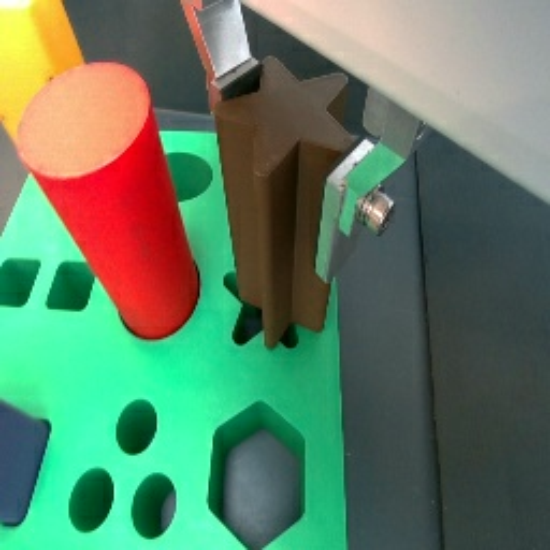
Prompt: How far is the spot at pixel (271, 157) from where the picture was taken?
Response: 117 mm

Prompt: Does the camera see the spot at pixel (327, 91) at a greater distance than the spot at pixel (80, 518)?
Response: no

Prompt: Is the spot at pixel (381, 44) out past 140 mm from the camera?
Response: no

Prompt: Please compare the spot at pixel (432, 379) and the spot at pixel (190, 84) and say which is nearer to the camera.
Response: the spot at pixel (432, 379)

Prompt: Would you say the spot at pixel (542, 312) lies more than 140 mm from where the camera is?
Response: yes

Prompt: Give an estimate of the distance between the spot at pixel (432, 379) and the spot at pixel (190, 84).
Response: 299 mm

